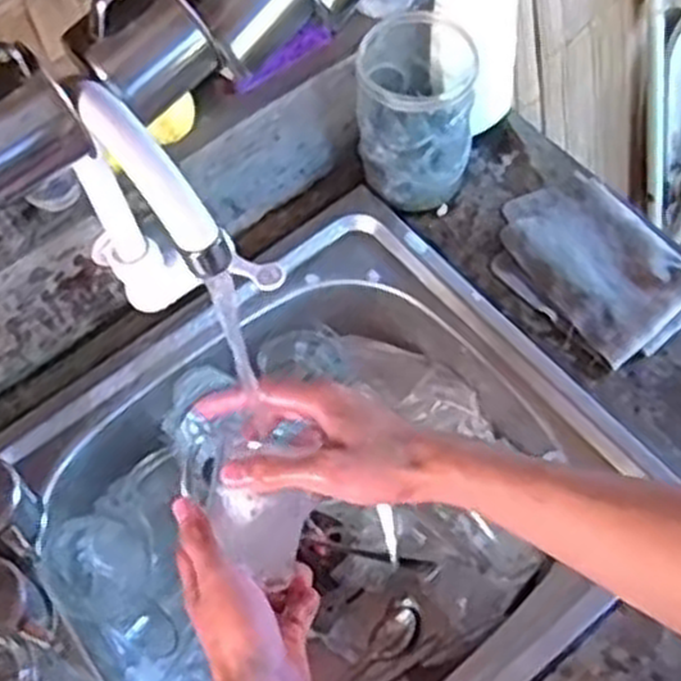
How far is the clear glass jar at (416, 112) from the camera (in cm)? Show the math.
Opposite edges: (415, 10), (415, 214)
True size ≈ 17.8 cm
Size in the image = 214 - 10 = 204 px
Focal length ≈ 940 px
Distance from the camera = focal length × true size / size in the image = 940 × 17.8 / 204 = 82.0 cm
